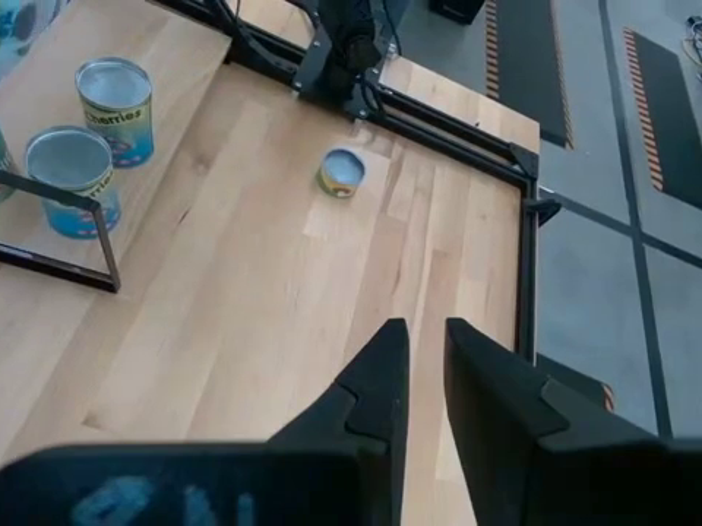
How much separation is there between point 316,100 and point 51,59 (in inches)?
13.53

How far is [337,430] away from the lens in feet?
0.19

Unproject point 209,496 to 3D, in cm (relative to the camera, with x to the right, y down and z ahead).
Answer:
(-1.0, 1.7, 3.5)

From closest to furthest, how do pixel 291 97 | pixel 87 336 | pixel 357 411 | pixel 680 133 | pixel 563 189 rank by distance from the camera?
pixel 357 411, pixel 87 336, pixel 291 97, pixel 563 189, pixel 680 133

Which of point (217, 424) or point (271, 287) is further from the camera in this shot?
point (271, 287)

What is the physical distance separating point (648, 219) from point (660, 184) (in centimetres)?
32.8

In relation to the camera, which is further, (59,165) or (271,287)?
(271,287)

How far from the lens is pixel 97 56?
610 millimetres

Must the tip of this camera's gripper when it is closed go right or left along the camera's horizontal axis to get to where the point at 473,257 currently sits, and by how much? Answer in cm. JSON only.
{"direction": "right", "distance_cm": 17.1}

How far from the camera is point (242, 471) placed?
0.112 ft

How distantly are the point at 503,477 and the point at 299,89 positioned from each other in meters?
0.73

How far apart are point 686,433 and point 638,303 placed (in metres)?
0.56

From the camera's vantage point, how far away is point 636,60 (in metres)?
3.05

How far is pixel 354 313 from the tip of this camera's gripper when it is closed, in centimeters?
50.7

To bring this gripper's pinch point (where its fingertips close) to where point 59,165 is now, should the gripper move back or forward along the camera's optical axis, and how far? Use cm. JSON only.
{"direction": "forward", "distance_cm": 32.2}

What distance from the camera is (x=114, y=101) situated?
47.5cm

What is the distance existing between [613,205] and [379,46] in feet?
6.78

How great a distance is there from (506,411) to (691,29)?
4805 millimetres

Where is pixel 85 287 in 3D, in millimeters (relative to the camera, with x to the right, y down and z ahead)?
(-286, 26, 527)

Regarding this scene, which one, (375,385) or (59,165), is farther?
(59,165)

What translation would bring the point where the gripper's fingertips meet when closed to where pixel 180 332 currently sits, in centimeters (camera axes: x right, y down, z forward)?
(-20.5, 5.9, 42.8)

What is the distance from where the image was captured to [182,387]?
20.15 inches

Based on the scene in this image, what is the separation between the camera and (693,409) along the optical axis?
1.87 m

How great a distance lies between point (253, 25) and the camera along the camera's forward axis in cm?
75.2

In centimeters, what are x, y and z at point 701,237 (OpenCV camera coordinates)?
(187.9, -13.7, 240.8)

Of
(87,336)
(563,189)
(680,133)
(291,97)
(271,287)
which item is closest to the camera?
(87,336)

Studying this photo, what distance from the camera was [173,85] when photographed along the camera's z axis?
627 millimetres
